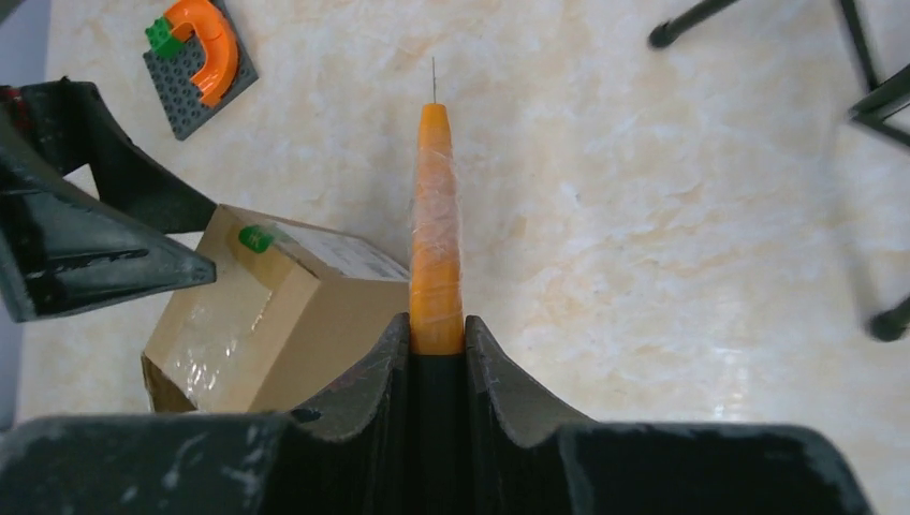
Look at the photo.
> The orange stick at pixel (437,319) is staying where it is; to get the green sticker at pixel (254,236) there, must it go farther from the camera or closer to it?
Closer
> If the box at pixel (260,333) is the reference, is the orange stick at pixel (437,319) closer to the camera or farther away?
Closer
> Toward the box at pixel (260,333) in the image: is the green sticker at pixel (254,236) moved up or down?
Down
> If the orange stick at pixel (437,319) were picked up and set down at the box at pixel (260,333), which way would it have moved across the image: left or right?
Left
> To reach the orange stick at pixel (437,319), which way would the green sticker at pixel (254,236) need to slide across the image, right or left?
Right
